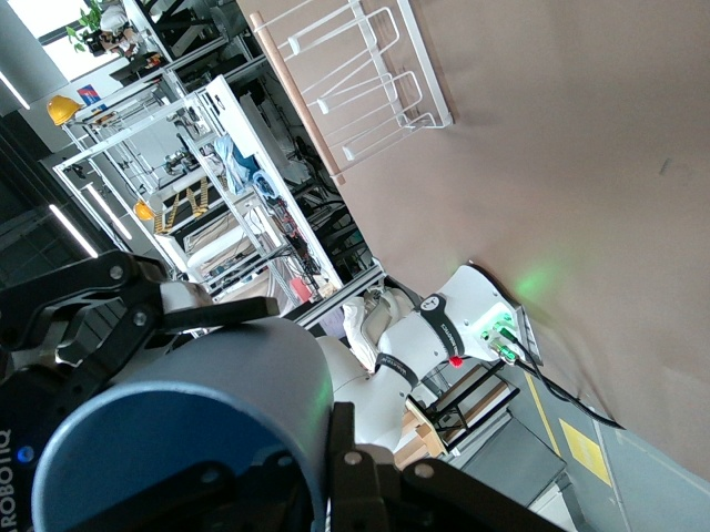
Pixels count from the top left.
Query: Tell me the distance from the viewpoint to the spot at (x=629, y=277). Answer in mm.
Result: 487
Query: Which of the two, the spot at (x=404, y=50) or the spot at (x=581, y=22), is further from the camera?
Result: spot at (x=404, y=50)
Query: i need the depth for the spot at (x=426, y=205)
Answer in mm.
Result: 821
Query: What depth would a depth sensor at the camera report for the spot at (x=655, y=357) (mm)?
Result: 528
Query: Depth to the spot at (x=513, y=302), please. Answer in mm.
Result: 749
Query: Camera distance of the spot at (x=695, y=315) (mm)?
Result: 440
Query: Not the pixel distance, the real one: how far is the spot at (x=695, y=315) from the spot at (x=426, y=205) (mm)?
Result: 470
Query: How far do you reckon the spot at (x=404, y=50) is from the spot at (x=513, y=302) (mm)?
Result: 446
